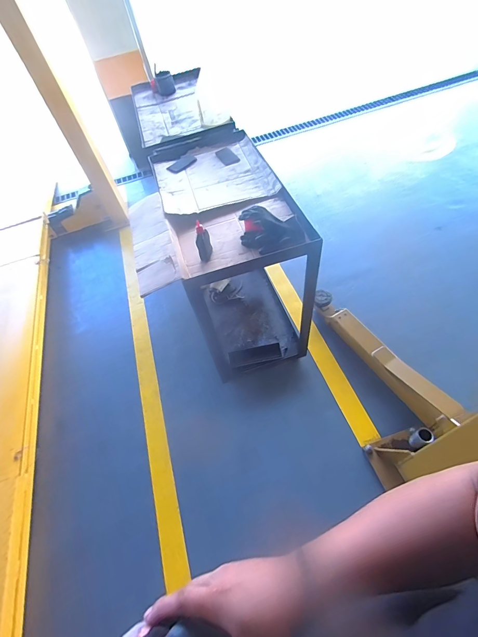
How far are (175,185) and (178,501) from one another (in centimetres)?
135.7

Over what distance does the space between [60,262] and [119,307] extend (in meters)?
0.727

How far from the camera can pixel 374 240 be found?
211.2 cm

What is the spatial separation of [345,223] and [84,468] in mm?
2165

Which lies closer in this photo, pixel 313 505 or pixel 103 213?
pixel 313 505

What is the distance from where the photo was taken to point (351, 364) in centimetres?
159.0

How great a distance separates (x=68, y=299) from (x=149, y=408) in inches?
39.88

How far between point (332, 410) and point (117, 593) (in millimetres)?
1330

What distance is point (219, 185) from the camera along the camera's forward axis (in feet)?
4.049

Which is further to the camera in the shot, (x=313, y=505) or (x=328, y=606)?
(x=313, y=505)

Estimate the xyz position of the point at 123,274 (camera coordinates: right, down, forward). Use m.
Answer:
(-0.790, -0.302, 2.140)

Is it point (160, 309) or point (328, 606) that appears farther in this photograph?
point (160, 309)

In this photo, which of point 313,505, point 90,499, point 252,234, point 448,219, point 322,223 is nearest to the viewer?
point 252,234

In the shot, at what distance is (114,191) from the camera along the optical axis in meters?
2.210

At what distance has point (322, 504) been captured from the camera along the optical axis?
1.362 metres

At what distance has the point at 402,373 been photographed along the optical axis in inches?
55.14

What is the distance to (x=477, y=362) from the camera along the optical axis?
1.986 m

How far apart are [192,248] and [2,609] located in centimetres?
147.1

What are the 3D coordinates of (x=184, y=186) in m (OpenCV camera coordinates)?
(-0.217, -0.526, 1.244)

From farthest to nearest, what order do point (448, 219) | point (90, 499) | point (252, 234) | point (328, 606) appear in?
point (448, 219), point (90, 499), point (252, 234), point (328, 606)

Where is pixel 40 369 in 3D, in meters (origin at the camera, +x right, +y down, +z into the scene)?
(-1.120, 0.289, 1.760)

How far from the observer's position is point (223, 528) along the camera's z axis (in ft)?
4.407

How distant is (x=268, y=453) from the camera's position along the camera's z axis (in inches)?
59.48
